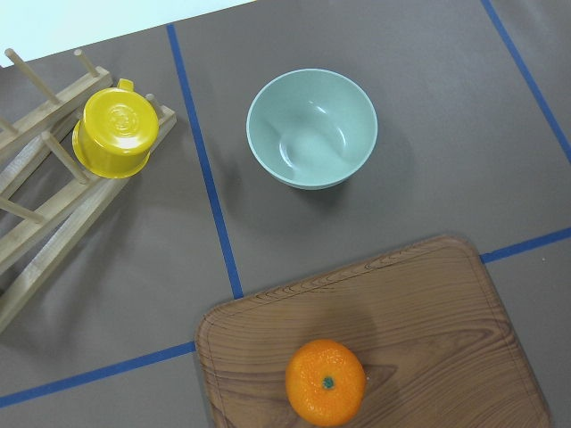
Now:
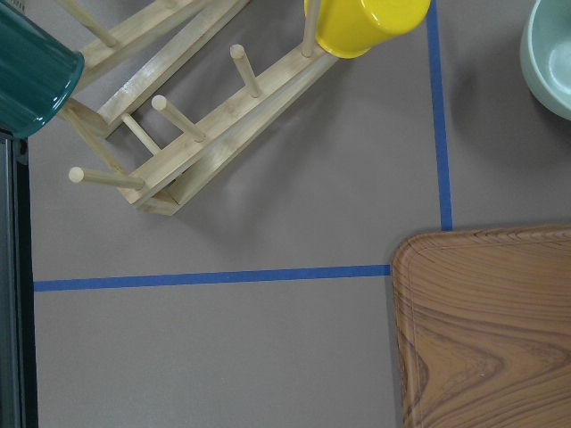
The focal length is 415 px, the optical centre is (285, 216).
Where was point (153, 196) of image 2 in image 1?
out of view
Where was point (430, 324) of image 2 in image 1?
[233, 386]
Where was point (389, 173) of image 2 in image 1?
[182, 261]
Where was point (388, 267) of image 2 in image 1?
[193, 342]
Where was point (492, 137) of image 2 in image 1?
[259, 215]
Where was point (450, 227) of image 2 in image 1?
[240, 295]
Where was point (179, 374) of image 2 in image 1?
out of view
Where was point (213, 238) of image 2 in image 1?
[34, 354]
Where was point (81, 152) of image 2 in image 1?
out of view
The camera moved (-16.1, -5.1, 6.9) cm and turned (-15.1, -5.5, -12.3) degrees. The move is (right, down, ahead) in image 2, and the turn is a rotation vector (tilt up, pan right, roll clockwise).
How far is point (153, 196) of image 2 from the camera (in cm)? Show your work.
In image 1: out of view, so can't triangulate
Depth by eye ≈ 33.6 cm
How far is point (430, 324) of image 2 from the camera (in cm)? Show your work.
In image 1: (233, 386)
Lens distortion: small
Without the rotation = (233, 386) rotated by (15.1, 5.5, 12.3) degrees = (254, 258)
Shift in x = 254 - 430 = -176 px
Pixels from centre = 254 - 285 = -31 px
Depth = (focal length * move right - pixels from centre * move ahead) / shift = (415 * (-16.1) - (-31) * 6.9) / (-176) = (-6681.5 - (-213.9)) / (-176) = -6467.6 / (-176) = 36.7 cm
